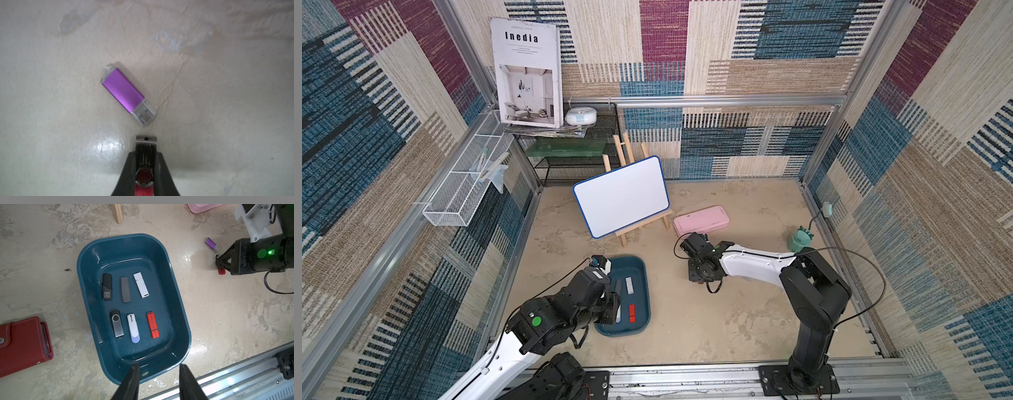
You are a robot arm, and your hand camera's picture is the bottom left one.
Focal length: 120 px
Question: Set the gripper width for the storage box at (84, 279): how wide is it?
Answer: Approx. 16.3cm.

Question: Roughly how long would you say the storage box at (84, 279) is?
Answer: Approx. 24.2cm.

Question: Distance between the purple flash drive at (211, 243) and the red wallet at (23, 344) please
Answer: Approx. 46.4cm.

